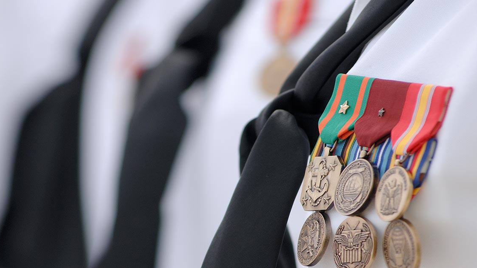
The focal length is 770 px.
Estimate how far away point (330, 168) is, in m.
0.239
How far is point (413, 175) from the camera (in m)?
0.209
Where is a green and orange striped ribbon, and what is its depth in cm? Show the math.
Pixel: (343, 109)
Opposite edges: (314, 155), (361, 76)
Span in the image = √((361 − 314)² + (155 − 76)²) = 92 px
True span ≈ 2.9 cm
Depth = focal length × true span / span in the image = 770 × 2.9 / 92 = 24.3 cm
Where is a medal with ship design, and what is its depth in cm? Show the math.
Pixel: (354, 187)
Opposite edges: (344, 215), (365, 159)
Span in the image = √((365 − 344)² + (215 − 159)²) = 60 px
True span ≈ 1.8 cm
Depth = focal length × true span / span in the image = 770 × 1.8 / 60 = 23.1 cm
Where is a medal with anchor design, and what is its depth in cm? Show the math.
Pixel: (320, 182)
Opposite edges: (310, 210), (329, 148)
Span in the image = √((329 − 310)² + (210 − 148)²) = 65 px
True span ≈ 2.0 cm
Depth = focal length × true span / span in the image = 770 × 2.0 / 65 = 23.7 cm
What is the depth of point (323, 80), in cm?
25.3
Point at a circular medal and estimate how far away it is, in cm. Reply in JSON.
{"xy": [401, 249], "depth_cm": 21.0}
